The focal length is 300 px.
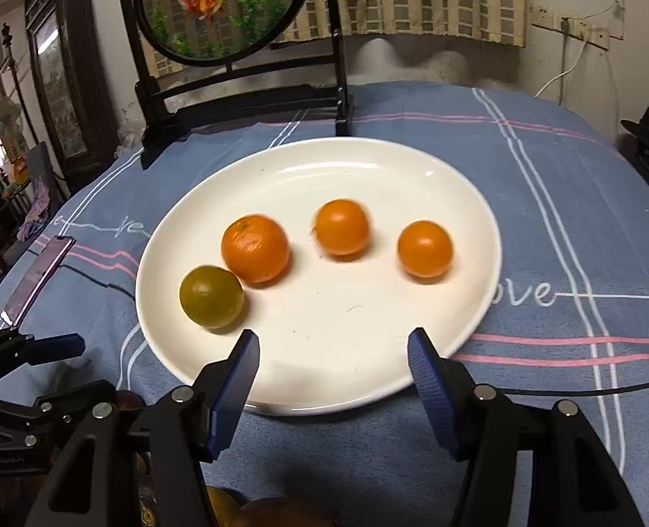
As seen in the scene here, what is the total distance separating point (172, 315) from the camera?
0.180 m

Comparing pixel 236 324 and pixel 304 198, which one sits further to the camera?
pixel 304 198

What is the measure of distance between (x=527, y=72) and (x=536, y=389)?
1.060 m

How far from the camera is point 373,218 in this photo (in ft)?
0.754

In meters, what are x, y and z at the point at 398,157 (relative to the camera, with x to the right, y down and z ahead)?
(0.066, -0.094, 0.250)

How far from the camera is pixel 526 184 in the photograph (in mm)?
232

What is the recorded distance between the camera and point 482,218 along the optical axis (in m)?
0.178

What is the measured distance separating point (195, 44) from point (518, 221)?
1.603ft

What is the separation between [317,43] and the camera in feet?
2.567

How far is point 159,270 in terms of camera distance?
202 mm

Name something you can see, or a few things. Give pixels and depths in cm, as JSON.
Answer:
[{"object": "white plate", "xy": [437, 174], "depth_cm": 22.5}]

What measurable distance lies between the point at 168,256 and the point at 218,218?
0.200 ft

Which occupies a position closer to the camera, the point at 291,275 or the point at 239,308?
the point at 239,308

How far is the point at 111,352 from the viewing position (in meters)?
0.178

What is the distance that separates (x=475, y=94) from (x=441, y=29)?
50.9cm

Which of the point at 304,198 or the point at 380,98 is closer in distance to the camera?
the point at 304,198

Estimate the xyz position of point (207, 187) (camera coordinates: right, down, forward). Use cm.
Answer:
(-10.9, -7.0, 25.9)

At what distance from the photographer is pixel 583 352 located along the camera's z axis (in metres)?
0.122
